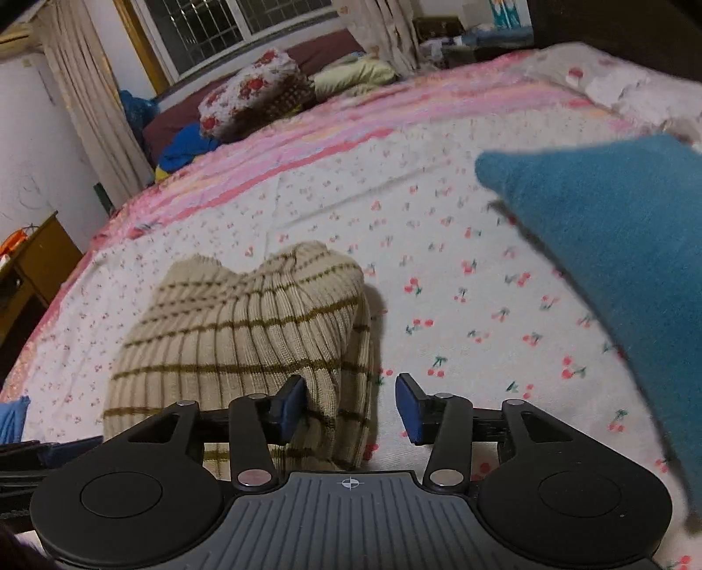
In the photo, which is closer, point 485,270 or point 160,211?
point 485,270

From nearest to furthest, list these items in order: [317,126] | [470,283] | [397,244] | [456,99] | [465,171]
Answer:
[470,283] < [397,244] < [465,171] < [456,99] < [317,126]

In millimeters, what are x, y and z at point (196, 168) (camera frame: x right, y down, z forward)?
(-524, -456, 946)

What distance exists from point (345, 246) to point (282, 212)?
6.02 inches

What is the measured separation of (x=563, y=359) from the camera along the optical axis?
0.157m

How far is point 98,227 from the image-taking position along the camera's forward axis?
1.833 m

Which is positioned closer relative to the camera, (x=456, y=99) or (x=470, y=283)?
(x=470, y=283)

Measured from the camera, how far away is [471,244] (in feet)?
0.834

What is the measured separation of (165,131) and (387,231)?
86.98 inches

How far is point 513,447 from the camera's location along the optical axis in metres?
0.064

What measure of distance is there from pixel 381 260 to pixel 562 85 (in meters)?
0.689

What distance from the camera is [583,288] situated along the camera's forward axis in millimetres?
168

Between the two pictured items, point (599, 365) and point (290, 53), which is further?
point (290, 53)

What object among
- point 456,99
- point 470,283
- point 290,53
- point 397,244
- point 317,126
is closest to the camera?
point 470,283

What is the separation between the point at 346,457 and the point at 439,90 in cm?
81.9

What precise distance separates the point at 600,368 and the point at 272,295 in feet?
0.640

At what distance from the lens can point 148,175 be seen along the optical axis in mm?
1852

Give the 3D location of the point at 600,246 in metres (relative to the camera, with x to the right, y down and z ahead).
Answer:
(0.137, -0.032, 0.141)

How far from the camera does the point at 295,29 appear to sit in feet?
4.984

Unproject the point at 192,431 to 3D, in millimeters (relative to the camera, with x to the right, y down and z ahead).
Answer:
(-41, 33, 72)

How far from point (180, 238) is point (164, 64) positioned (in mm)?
2277

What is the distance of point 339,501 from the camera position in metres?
0.051

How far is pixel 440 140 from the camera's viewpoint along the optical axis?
0.435m
